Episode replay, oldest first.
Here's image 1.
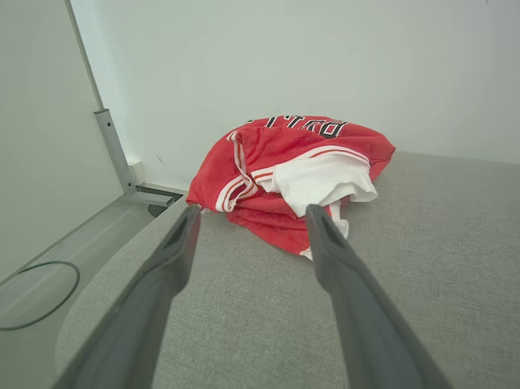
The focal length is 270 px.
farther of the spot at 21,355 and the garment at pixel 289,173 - the spot at 21,355
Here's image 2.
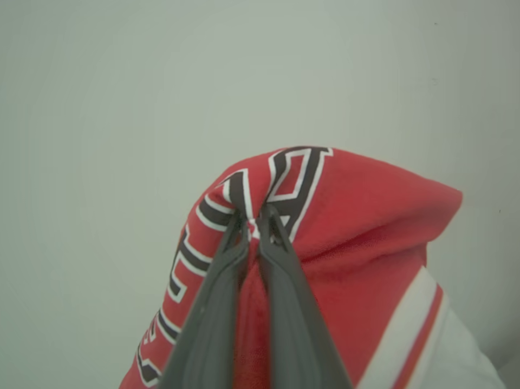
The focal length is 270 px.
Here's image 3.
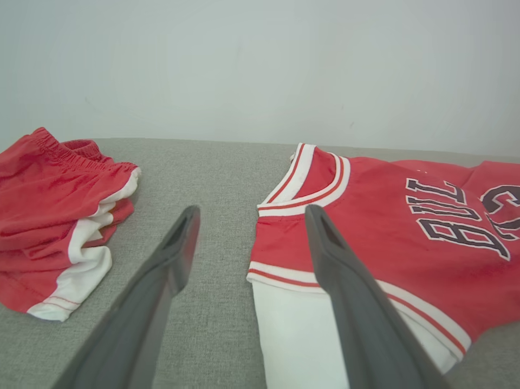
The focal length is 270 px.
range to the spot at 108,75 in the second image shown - 385 mm
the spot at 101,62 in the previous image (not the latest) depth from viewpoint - 381 mm
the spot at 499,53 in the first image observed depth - 501 mm
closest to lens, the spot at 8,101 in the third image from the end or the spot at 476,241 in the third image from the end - the spot at 476,241 in the third image from the end
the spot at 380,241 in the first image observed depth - 271 mm
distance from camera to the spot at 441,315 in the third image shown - 175 mm
